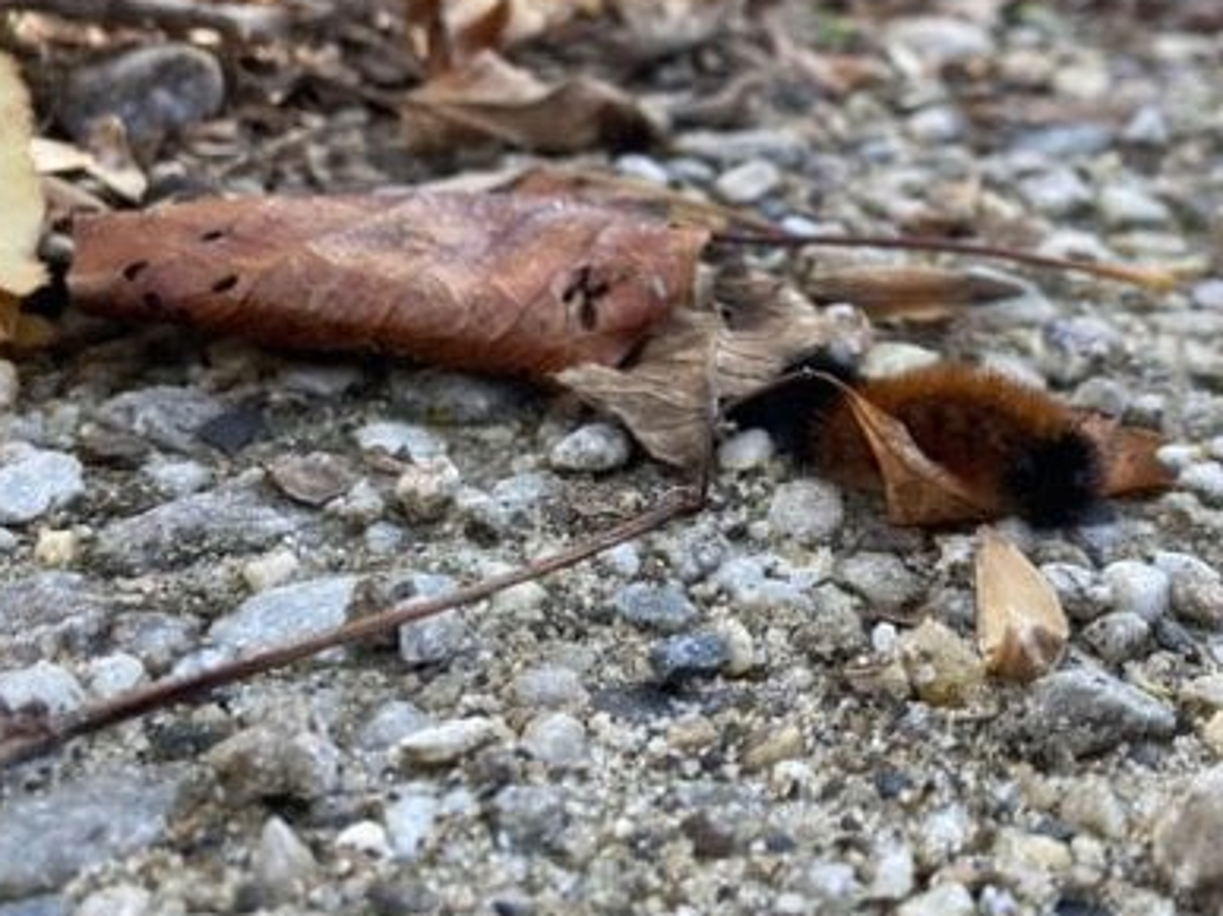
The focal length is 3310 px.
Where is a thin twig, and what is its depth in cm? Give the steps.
Position in the image: (974, 254)
Opposite edges: (722, 229), (1196, 273)
Size in the image = √((1196 − 722)² + (273 − 229)²) = 476 px
Physical size ≈ 5.5 cm
Distance from the camera = focal length × physical size / size in the image = 3310 × 5.5 / 476 = 38.2 cm
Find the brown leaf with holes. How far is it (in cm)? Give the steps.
Position in the image: (399, 273)
Opposite edges: (77, 260), (690, 285)
Size in the image = √((690 − 77)² + (285 − 260)²) = 614 px
Physical size ≈ 6.2 cm
Distance from the camera = focal length × physical size / size in the image = 3310 × 6.2 / 614 = 33.4 cm
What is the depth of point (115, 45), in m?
0.40
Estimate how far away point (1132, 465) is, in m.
0.32
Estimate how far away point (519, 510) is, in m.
0.31
